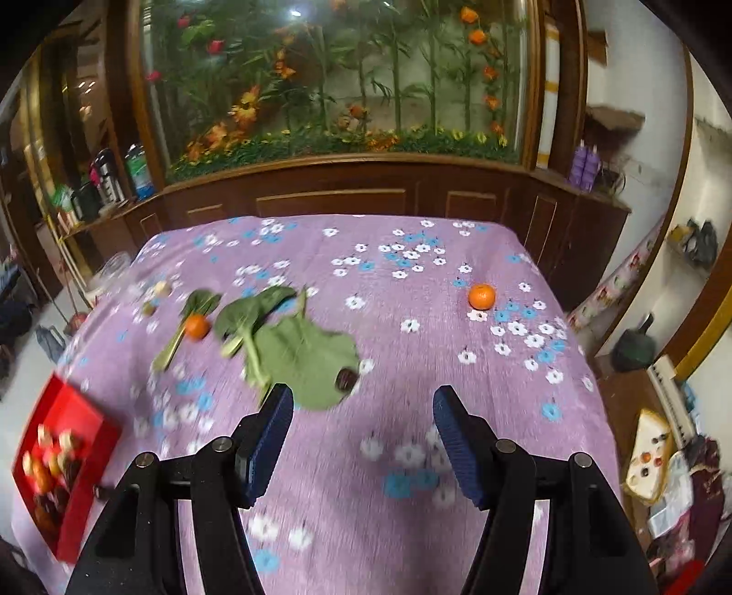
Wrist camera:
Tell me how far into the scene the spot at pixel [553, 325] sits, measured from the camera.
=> 31.1 cm
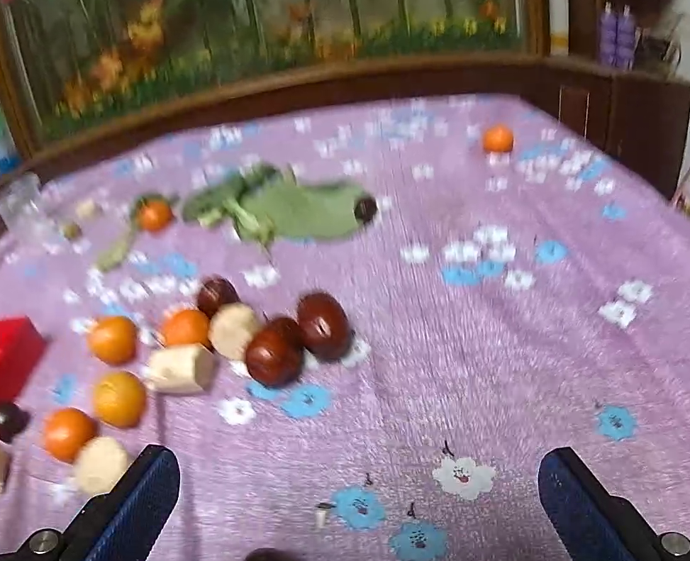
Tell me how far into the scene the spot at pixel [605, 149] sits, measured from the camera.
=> 124.3 cm
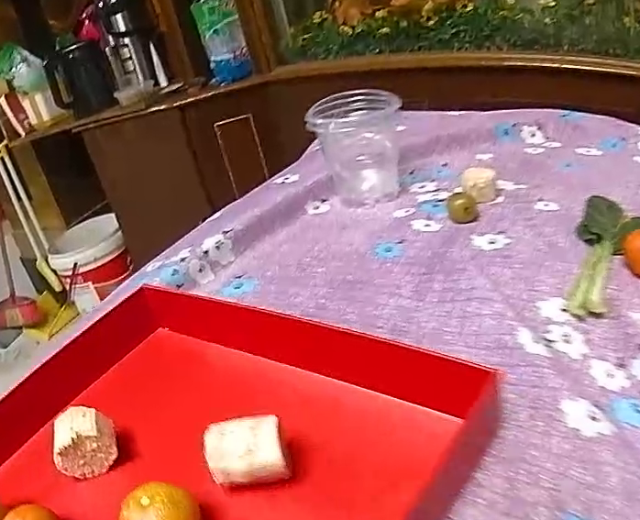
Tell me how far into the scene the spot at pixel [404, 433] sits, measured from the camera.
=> 23.9 cm
